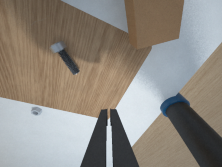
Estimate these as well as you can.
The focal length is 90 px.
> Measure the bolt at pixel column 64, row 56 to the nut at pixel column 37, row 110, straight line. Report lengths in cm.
22.3 cm
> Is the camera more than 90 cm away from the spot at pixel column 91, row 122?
no
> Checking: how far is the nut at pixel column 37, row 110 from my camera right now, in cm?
29.4 cm
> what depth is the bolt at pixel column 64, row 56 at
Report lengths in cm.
19.5 cm
